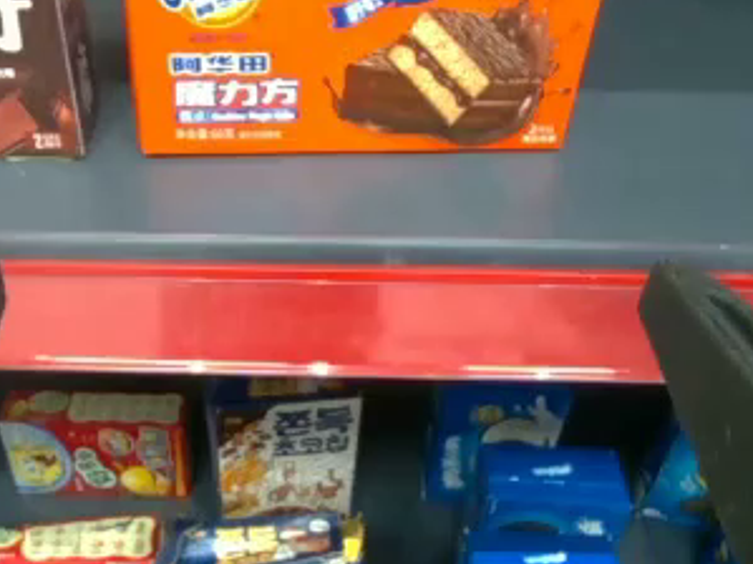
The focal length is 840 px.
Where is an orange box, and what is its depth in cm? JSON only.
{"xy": [361, 1], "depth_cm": 29.9}
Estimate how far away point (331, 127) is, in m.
0.33
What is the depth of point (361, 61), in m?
0.32
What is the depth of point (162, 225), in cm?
30.6
